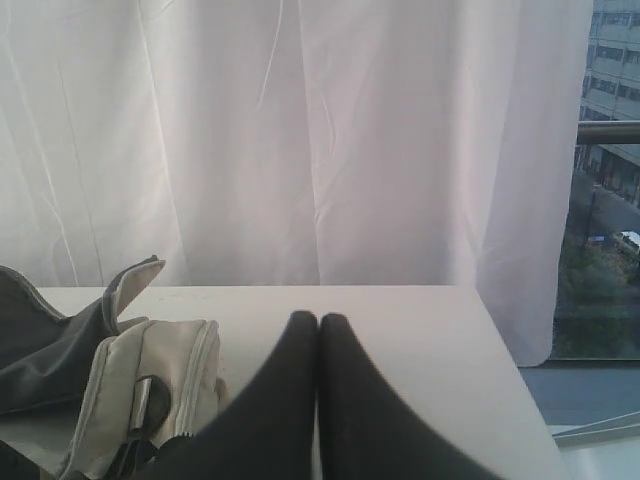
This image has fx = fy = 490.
<question>the depth at the point at (369, 214)? (in centimetres)</question>
<answer>85.6cm.</answer>
<question>How far apart, point to point, are the open bag @ (150, 376) and the point at (65, 463)? (in centimetres)</question>
<answer>8.7cm.</answer>
<question>is the open bag @ (150, 376) more distant from the lens than the point at (65, 463)</question>
<answer>Yes.</answer>
